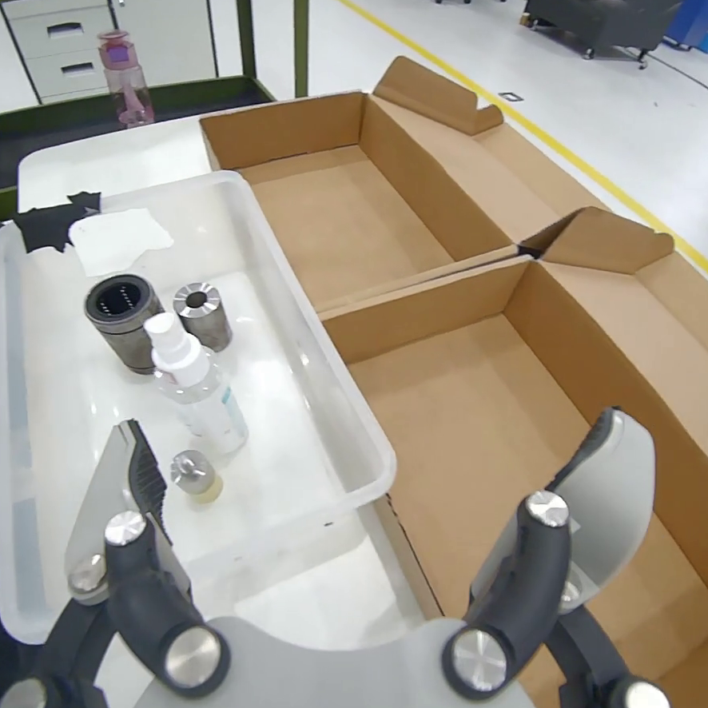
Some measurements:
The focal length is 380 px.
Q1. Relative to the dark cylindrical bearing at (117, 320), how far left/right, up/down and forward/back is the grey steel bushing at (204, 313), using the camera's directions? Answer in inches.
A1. 2.1 in to the right, then 0.4 in up, then 1.2 in forward

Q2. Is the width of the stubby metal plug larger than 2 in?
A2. nope

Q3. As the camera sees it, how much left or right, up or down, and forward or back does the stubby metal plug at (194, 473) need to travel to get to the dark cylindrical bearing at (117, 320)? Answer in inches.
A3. 2.8 in to the left, then 4.2 in up, then 1.2 in forward

